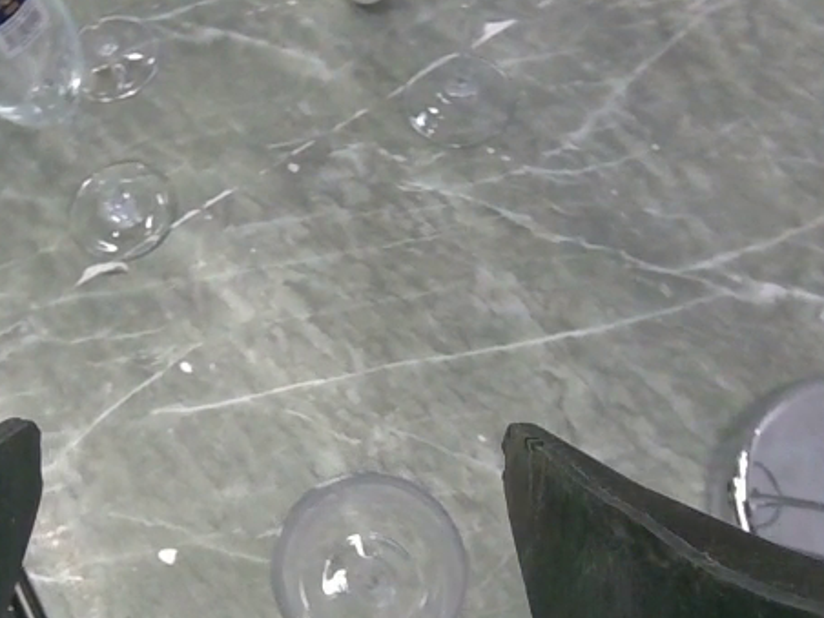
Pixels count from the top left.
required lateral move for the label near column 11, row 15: left
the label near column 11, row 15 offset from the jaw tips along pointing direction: 0.214 m
